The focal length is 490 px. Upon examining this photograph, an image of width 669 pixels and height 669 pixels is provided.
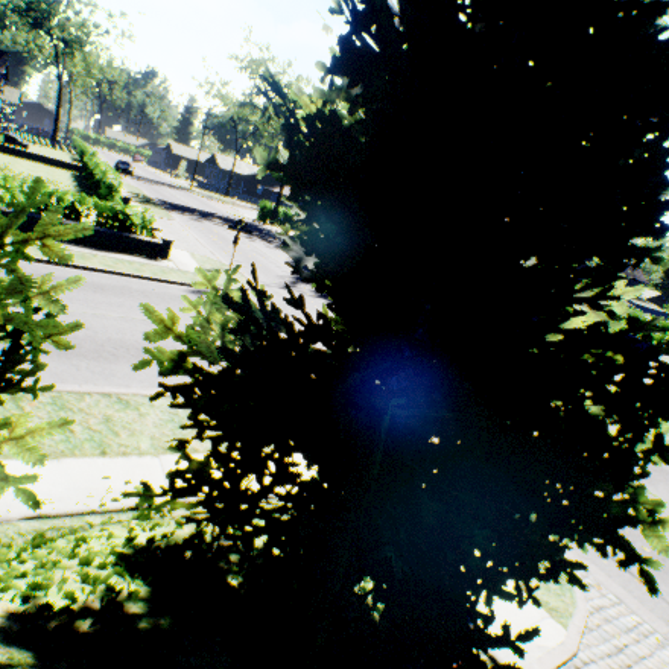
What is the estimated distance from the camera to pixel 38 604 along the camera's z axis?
4477 mm

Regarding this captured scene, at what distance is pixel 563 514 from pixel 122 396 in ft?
24.2

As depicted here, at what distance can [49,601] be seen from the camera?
14.5 feet

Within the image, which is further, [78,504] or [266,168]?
[78,504]

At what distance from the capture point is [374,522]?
3715 mm

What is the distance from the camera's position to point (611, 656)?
622 centimetres

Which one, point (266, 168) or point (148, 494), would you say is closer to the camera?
point (266, 168)

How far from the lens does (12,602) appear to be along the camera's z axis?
4.21 meters

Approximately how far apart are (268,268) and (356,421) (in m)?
23.2

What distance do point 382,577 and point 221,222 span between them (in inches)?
1586

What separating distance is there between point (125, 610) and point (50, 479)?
246 centimetres

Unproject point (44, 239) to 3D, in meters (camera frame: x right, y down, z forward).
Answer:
(-1.45, -0.49, 2.48)

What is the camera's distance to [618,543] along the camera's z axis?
398 centimetres

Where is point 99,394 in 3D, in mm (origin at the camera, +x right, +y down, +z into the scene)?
(-4017, 984, 8630)

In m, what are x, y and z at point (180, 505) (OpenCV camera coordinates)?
(-1.60, 1.75, 5.27)

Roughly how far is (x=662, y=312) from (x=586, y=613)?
262 feet

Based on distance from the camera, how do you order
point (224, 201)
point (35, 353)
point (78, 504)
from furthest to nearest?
1. point (224, 201)
2. point (78, 504)
3. point (35, 353)

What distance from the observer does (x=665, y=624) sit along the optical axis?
716 centimetres

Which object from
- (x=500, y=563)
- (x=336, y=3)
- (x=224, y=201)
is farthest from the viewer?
(x=224, y=201)

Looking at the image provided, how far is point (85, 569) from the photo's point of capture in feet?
16.5

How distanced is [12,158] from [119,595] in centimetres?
4757

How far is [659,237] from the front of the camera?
3.88m
